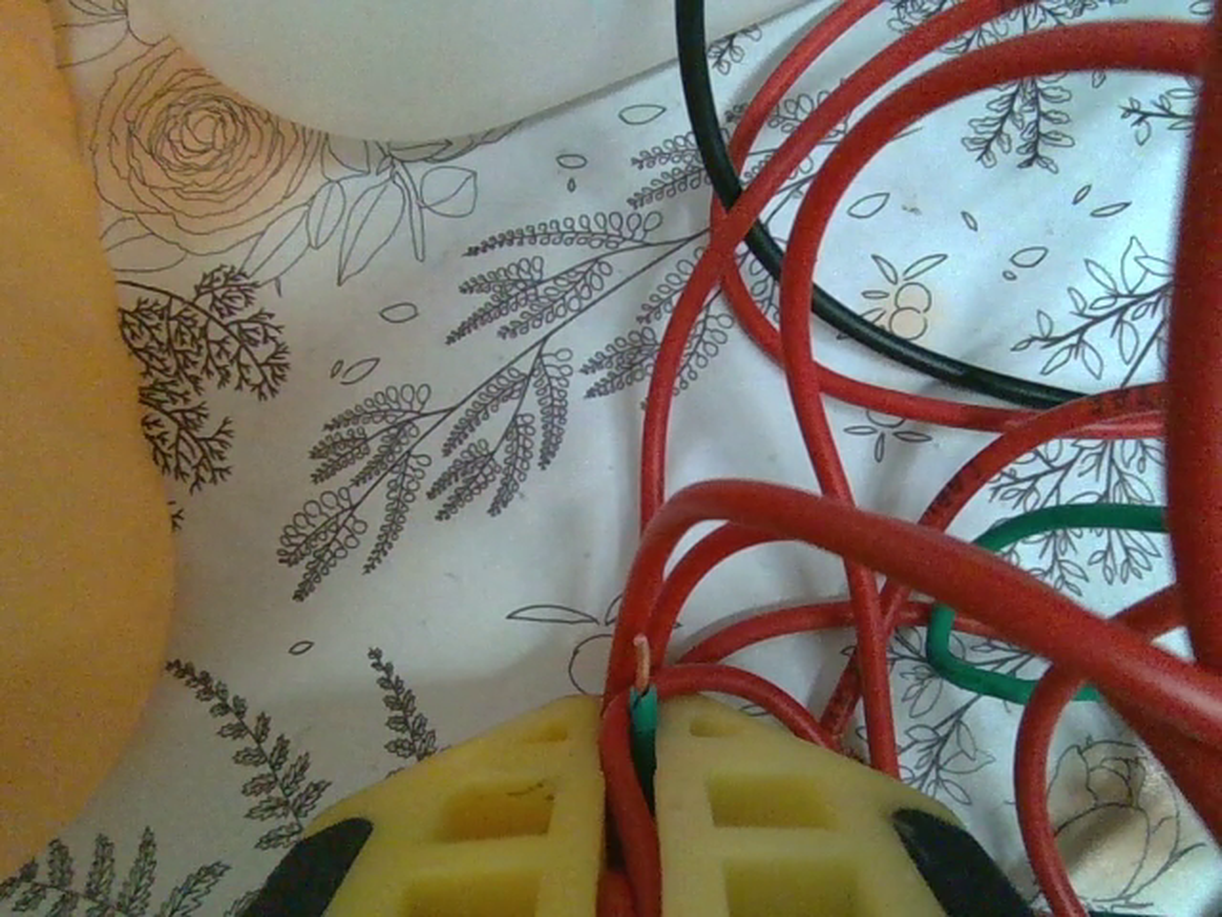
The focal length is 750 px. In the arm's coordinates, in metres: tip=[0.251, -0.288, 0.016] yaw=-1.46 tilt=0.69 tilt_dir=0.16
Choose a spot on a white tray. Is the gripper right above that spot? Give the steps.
White tray: at (382, 56)
Where the gripper would land: (632, 730)
Gap right in the picture ≈ -0.028 m
Gap up in the picture ≈ 0.083 m
Picture right, in the arm's axes = (cos(yaw), sin(yaw)) = (cos(-1.46), sin(-1.46)) = (0.111, -0.994)
Picture up, in the arm's axes = (-sin(yaw), cos(yaw)) = (0.994, 0.111)
Move = gap right × picture right + gap up × picture up = -0.028 × (0.111, -0.994) + 0.083 × (0.994, 0.111) = (0.079, 0.037) m
New position = tip + move = (0.251, -0.288) + (0.079, 0.037) = (0.330, -0.251) m
Distance to move = √(0.079² + 0.037²) = 0.087 m
Lined up (within 0.02 m)? 0.087 ≥ 0.02, so no
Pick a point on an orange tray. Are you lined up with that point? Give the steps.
Orange tray: at (56, 478)
Where the gripper would land: (632, 730)
Gap right in the picture ≈ -0.058 m
Gap up in the picture ≈ 0.029 m
Picture right, in the arm's axes = (cos(yaw), sin(yaw)) = (cos(-1.46), sin(-1.46)) = (0.111, -0.994)
Picture up, in the arm's axes = (-sin(yaw), cos(yaw)) = (0.994, 0.111)
Move = gap right × picture right + gap up × picture up = -0.058 × (0.111, -0.994) + 0.029 × (0.994, 0.111) = (0.022, 0.061) m
New position = tip + move = (0.251, -0.288) + (0.022, 0.061) = (0.273, -0.227) m
Distance to move = √(0.022² + 0.061²) = 0.065 m
Lined up (within 0.02 m)? 0.065 ≥ 0.02, so no
